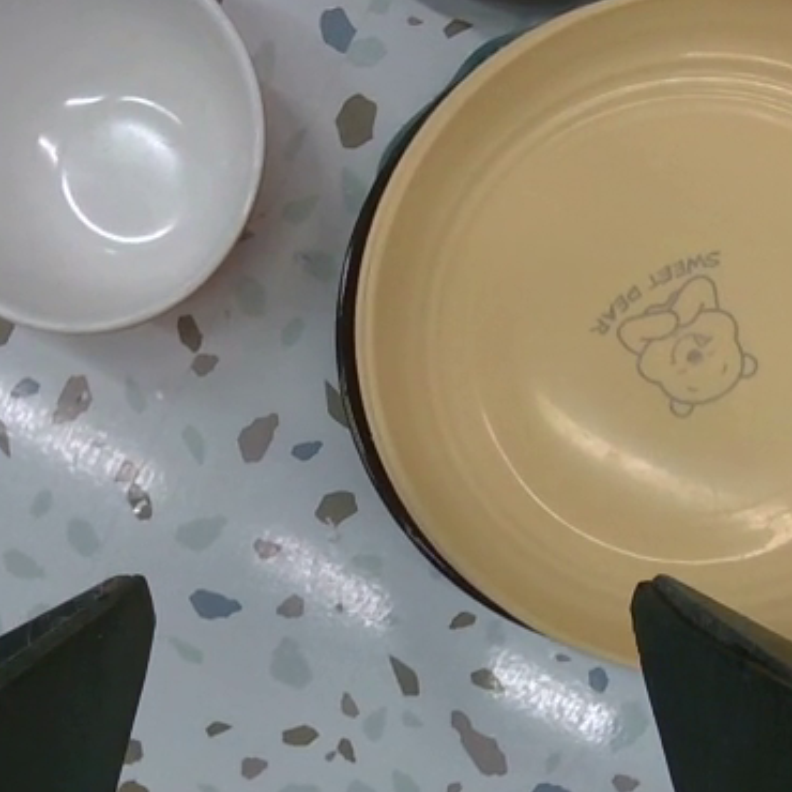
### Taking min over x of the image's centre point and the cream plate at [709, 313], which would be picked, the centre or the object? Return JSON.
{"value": "the centre"}

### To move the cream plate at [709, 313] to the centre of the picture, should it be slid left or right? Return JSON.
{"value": "left"}

